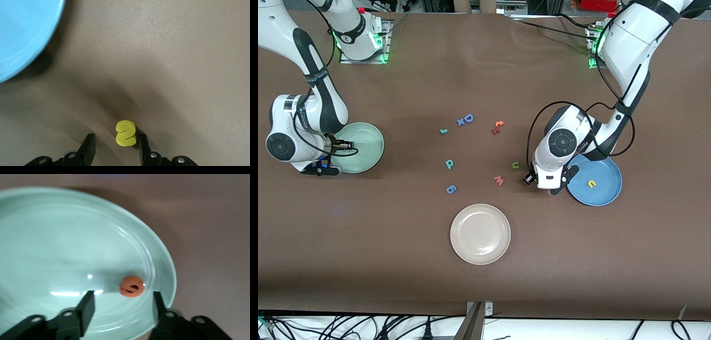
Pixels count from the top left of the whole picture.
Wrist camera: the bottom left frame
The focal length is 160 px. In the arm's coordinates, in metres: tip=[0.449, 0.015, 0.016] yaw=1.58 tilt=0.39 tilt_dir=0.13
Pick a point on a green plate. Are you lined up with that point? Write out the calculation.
Green plate: at (63, 248)
Where the gripper would land: (124, 291)
Offset right in the image ≈ -0.055 m
Offset up in the image ≈ 0.054 m
Image right, in the arm's axes = (cos(yaw), sin(yaw)) = (cos(1.58), sin(1.58)) = (-0.009, 1.000)
Image up, in the arm's axes = (-sin(yaw), cos(yaw)) = (-1.000, -0.009)
Move = offset right × image right + offset up × image up = -0.055 × (-0.009, 1.000) + 0.054 × (-1.000, -0.009) = (-0.054, -0.055) m
New position = tip + move = (0.449, 0.015) + (-0.054, -0.055) = (0.395, -0.040) m
Distance to move = √((-0.054)² + (-0.055)²) = 0.077 m
Lined up (within 0.02 m)? 0.077 ≥ 0.02, so no
